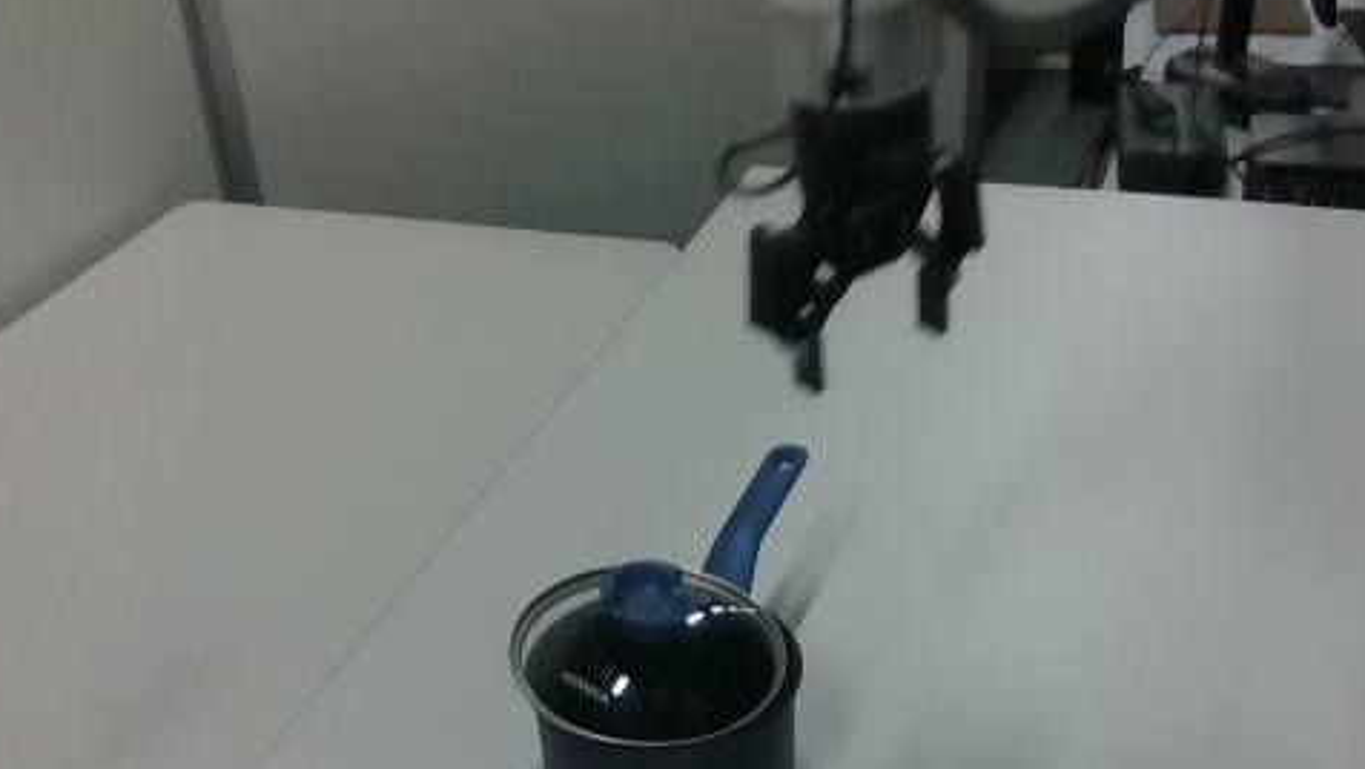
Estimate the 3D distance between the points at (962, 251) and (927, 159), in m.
0.097
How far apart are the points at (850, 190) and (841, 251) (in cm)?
4.2
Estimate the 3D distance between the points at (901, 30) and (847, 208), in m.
0.106
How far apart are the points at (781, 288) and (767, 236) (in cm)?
2.8
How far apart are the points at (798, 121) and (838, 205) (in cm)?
4.9
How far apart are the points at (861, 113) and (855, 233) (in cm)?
6.6
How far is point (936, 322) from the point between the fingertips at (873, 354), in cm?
4.4
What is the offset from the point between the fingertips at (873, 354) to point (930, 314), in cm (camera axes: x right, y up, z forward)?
3.5, 2.5, 1.0
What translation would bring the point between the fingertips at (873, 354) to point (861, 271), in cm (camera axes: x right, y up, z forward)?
-1.3, 3.7, -5.3
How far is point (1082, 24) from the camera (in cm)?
76.8
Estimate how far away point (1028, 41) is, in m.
0.780
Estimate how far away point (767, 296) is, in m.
0.962
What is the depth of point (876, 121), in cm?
89.1
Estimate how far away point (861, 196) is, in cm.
91.7
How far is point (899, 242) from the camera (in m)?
0.972
